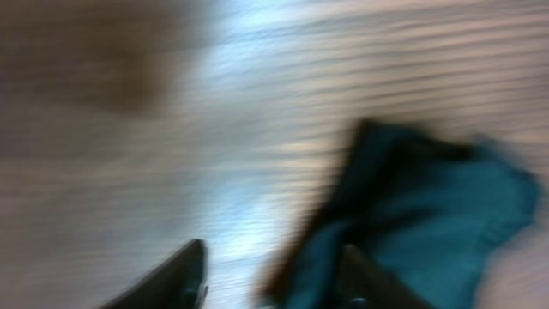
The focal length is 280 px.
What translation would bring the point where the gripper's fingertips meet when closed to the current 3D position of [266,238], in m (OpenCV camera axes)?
(-0.005, 0.017, 0.077)

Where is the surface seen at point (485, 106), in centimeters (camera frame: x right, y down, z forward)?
(14.4, -3.4, 18.9)

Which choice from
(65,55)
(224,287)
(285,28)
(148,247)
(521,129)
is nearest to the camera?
(65,55)

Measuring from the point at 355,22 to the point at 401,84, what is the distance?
0.048 m

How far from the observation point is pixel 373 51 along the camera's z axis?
147mm

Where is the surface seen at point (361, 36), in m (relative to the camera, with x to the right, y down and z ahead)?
(0.044, -0.061, 0.142)

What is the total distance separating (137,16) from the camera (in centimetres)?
10.9

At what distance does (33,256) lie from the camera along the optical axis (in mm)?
131

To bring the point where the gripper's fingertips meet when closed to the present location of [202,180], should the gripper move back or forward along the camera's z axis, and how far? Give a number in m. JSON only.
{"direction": "forward", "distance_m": 0.049}

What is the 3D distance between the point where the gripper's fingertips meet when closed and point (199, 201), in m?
0.066

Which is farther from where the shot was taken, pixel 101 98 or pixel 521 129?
pixel 521 129

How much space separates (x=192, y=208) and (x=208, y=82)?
0.066 meters

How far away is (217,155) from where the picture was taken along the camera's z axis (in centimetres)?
14.1

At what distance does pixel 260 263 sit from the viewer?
17.8 cm

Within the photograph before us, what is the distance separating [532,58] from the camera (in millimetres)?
186

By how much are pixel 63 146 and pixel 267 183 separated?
9.6cm

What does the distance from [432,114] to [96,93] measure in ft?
0.607

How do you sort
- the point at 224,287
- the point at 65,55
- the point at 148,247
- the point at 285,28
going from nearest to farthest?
the point at 65,55 → the point at 285,28 → the point at 148,247 → the point at 224,287

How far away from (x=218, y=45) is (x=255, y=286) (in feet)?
0.489

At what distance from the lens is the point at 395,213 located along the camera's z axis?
0.539 feet

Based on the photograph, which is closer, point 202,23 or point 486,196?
point 202,23

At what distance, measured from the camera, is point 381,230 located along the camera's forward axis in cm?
16.5

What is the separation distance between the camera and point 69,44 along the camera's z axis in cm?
10.5

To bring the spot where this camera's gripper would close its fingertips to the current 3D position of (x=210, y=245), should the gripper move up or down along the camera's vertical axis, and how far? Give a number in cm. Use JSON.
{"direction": "down", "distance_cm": 1.9}

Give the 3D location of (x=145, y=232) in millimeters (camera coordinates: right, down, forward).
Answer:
(-68, 40, 144)

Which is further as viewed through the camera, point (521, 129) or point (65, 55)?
point (521, 129)

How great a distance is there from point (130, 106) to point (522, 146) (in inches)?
10.99
